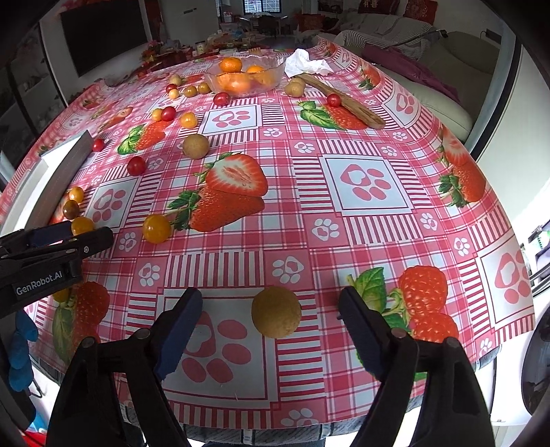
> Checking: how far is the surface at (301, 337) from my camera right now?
Maybe 0.107 m.
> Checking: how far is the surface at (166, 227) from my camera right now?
Maybe 0.138 m.
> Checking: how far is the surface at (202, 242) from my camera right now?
Maybe 0.141 m.
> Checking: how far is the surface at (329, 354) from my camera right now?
Maybe 0.100 m.
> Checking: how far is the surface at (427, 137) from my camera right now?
Maybe 0.172 m.
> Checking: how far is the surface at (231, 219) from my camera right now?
Maybe 0.149 m.
